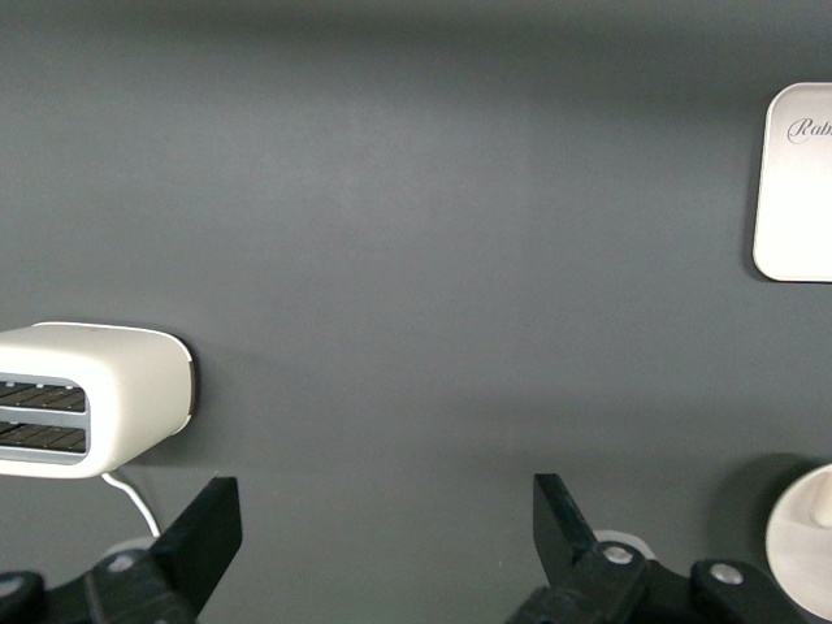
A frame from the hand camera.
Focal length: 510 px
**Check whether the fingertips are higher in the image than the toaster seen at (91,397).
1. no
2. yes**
1

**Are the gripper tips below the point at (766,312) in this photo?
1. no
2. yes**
2

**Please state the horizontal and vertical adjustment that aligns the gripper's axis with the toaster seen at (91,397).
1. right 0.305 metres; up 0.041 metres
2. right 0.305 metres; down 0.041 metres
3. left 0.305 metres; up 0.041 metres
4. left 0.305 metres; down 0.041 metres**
4

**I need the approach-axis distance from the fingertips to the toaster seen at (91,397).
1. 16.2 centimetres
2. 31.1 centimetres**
2

